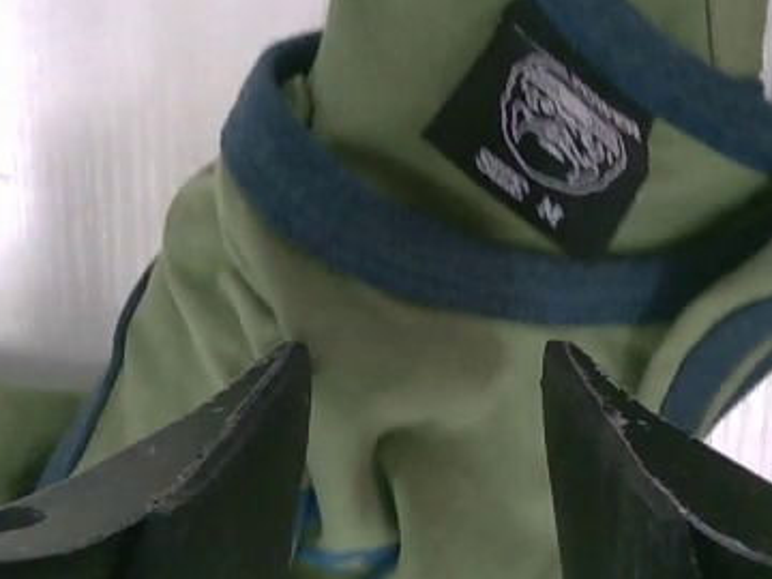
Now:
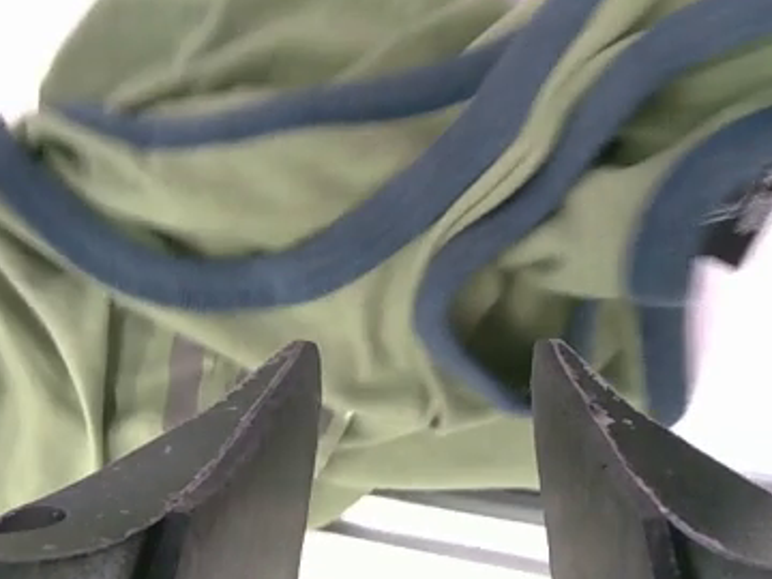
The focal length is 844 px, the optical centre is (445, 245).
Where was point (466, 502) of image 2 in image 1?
out of view
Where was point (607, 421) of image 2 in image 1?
on the gripper
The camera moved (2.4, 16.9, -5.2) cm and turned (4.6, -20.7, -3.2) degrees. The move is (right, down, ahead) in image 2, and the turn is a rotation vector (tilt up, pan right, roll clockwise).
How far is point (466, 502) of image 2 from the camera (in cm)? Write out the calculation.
Same point in image 1: out of view, so can't triangulate
Depth by eye ≈ 29.4 cm
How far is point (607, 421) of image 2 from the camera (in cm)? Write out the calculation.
Same point in image 1: it moves with the camera, so can't triangulate
Depth by eye ≈ 10.5 cm
